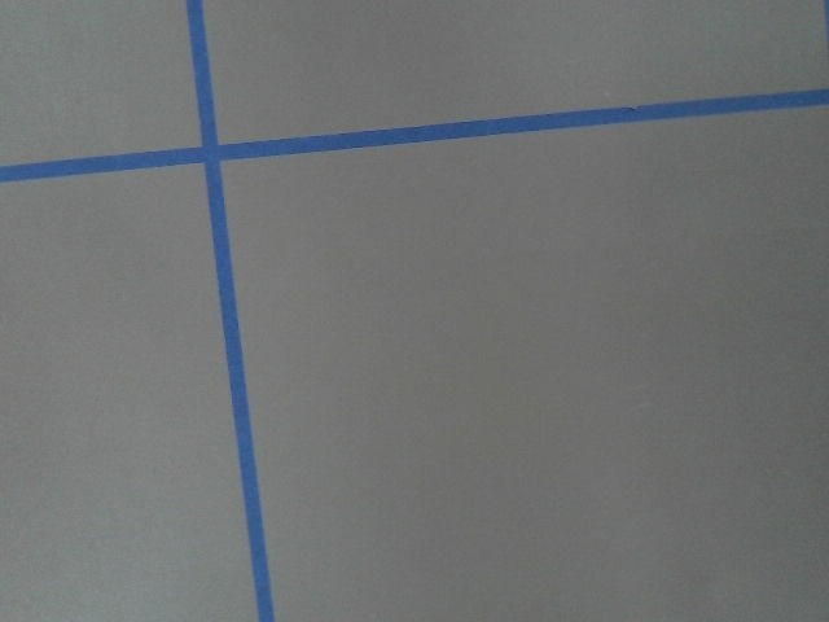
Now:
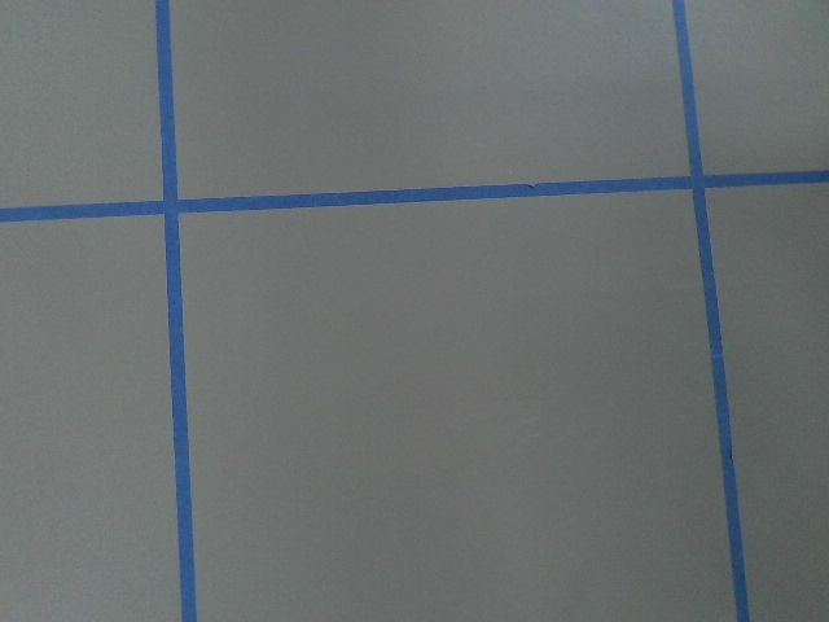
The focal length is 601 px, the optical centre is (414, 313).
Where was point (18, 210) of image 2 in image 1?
[41, 166]
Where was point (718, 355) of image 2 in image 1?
out of view
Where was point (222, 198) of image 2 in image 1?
[268, 141]
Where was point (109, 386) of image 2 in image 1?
[158, 362]
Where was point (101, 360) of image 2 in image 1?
[147, 333]
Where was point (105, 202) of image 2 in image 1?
[137, 152]
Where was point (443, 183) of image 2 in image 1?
[525, 109]
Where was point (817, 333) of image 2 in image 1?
out of view
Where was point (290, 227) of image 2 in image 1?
[349, 171]
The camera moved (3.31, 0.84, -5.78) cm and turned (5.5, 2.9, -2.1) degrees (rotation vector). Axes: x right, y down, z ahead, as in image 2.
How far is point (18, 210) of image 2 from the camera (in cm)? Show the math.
In image 1: (41, 166)
Lens distortion: small
With the camera's turn undone = (41, 166) rotated by (-5.5, -2.9, 2.1) degrees = (10, 208)
Disparity in x = 10 - 18 = -8 px, too small to triangulate
Estimated depth: about 42.9 cm
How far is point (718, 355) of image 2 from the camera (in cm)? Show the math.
In image 1: out of view, so can't triangulate
Estimated depth: about 46.4 cm
